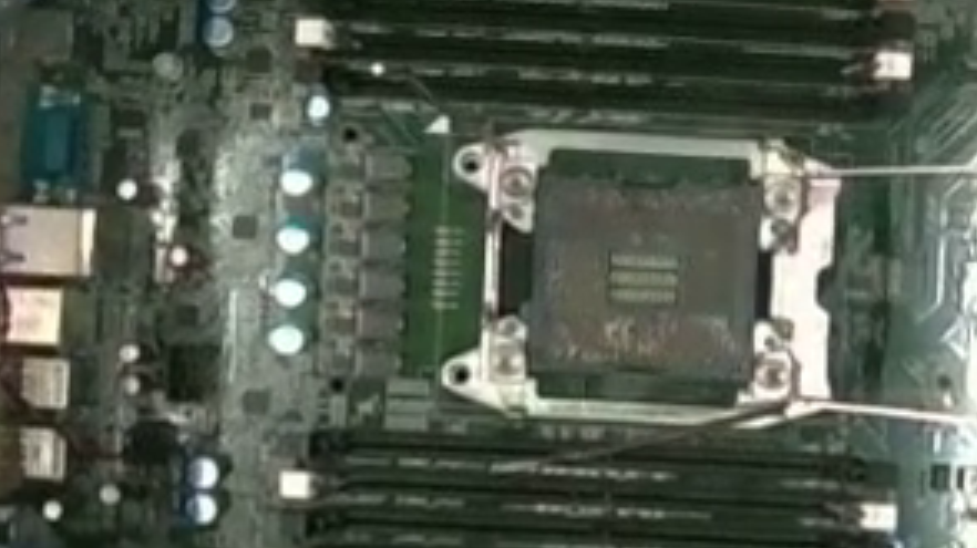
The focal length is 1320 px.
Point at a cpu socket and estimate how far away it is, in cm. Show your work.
Pixel: (652, 260)
Endpoints: (486, 269), (814, 289)
Span in pixels = √((814 - 486)² + (289 - 269)²) = 329 px
Real span ≈ 8.6 cm
Distance = focal length × real span / span in pixels = 1320 × 8.6 / 329 = 34.5 cm
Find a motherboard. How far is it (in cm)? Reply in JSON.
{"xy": [460, 267], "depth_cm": 35.1}
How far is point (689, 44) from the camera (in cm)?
35.0
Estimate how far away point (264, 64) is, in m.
0.351
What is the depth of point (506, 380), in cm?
34.8
